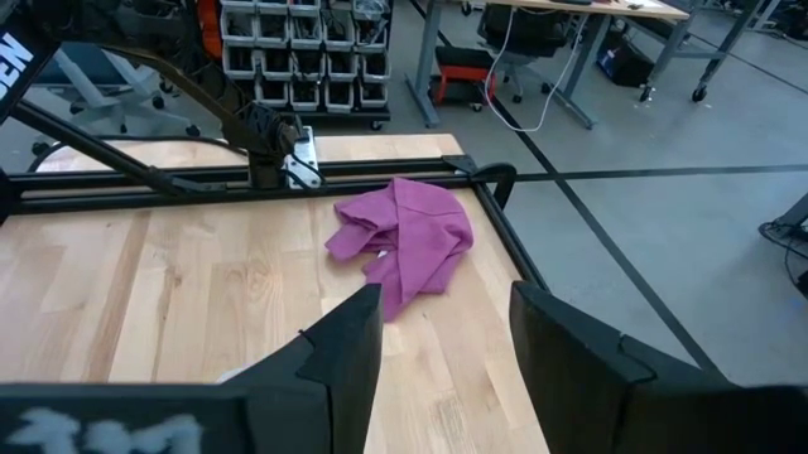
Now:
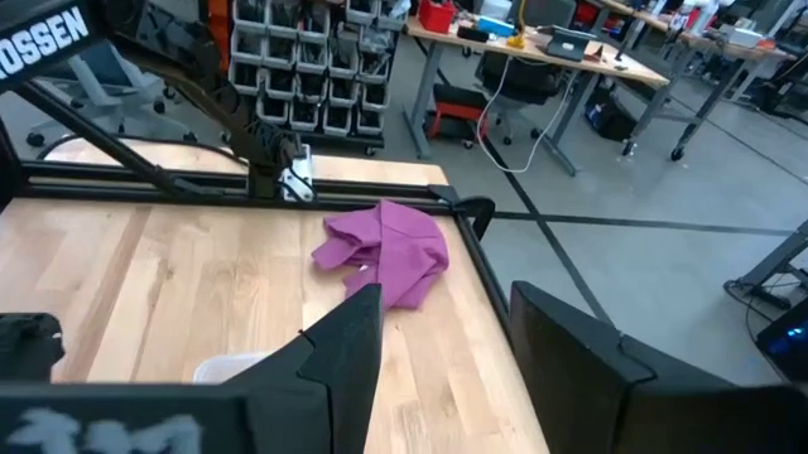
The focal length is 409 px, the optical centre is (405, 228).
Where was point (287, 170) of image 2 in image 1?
[289, 156]
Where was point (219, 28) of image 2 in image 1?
[207, 13]
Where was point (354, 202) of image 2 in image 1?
[365, 183]
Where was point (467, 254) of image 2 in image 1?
[492, 227]
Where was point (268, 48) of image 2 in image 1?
[259, 28]
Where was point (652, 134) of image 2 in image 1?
[671, 75]
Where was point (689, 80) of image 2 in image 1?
[708, 12]
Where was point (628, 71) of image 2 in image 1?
[642, 9]
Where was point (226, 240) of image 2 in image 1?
[234, 238]
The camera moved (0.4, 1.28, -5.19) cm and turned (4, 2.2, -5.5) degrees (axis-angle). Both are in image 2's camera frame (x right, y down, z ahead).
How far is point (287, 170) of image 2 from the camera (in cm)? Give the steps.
Same point in image 1: (289, 156)
Lens distortion: small
Without the rotation = (289, 156) rotated by (-4, -2.2, 5.5) degrees = (279, 173)
Parallax in x = 279 − 287 = -8 px, too small to triangulate
Depth ≈ 74.6 cm
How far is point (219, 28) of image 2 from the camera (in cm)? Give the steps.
Same point in image 1: (207, 13)
Lens distortion: small
Without the rotation = (207, 13) rotated by (-4, -2.2, 5.5) degrees = (215, 27)
Parallax in x = 215 − 219 = -4 px, too small to triangulate
Depth ≈ 225.9 cm
